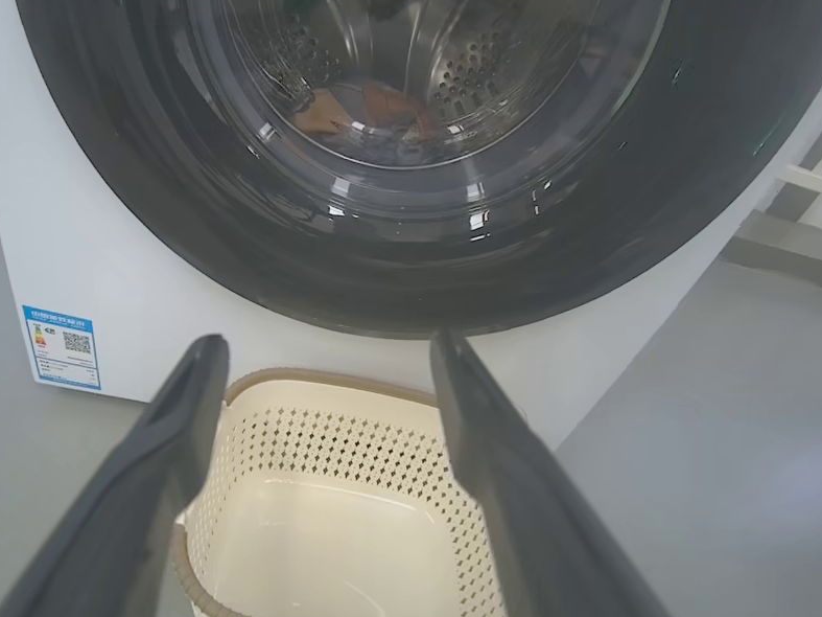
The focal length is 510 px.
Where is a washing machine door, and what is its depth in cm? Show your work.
Pixel: (93, 154)
Edges: (62, 115), (800, 115)
Apparent size = 800 - 62 = 738 px
Real size ~ 45.0 cm
Depth = focal length * real size / apparent size = 510 * 45.0 / 738 = 31.1 cm
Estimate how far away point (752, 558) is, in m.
0.566
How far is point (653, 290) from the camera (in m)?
0.420
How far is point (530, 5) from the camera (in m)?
0.330
